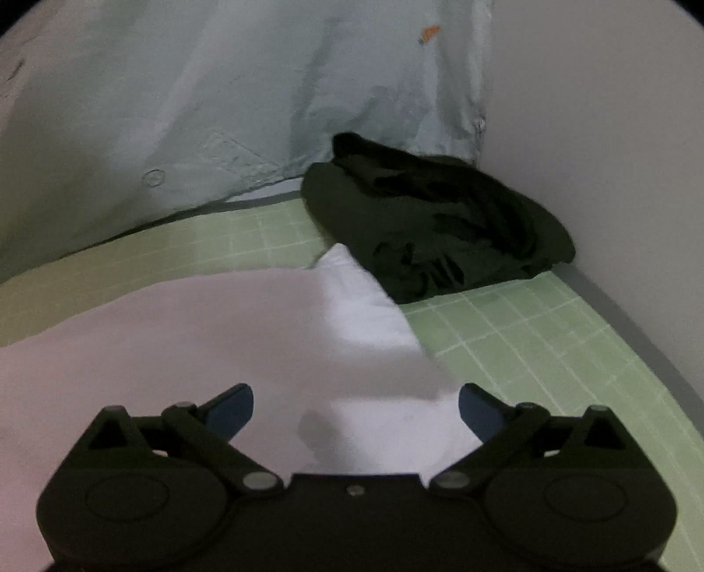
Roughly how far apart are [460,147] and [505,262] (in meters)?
0.275

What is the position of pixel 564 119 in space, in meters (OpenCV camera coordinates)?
(0.237, -0.217, 0.276)

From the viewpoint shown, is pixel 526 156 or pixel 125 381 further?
pixel 526 156

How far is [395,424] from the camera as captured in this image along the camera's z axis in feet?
0.557

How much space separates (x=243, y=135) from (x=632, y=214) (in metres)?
0.457

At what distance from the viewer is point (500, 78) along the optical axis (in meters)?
0.336

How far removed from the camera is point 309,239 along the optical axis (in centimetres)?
34.9

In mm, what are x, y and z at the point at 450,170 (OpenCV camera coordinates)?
(87, -129, 282)

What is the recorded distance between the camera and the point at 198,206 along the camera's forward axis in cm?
39.2

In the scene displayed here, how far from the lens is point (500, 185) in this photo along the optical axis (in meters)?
0.262

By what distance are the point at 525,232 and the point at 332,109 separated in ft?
0.972

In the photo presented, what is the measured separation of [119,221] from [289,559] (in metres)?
0.459

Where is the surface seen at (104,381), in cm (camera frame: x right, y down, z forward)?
(-20.3, 5.9, 19.9)

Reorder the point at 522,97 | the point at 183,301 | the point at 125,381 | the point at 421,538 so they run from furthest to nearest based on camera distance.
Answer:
the point at 522,97
the point at 183,301
the point at 125,381
the point at 421,538

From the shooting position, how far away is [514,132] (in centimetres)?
35.8

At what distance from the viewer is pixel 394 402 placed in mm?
179

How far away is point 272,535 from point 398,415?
138 mm

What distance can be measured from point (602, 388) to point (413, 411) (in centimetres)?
17.0

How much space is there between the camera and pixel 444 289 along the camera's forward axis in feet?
0.921

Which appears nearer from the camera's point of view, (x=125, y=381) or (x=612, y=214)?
(x=125, y=381)

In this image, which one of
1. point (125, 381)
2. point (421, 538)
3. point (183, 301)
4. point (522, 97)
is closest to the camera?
point (421, 538)

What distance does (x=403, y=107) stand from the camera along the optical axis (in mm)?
417

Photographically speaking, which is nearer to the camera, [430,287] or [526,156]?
[430,287]
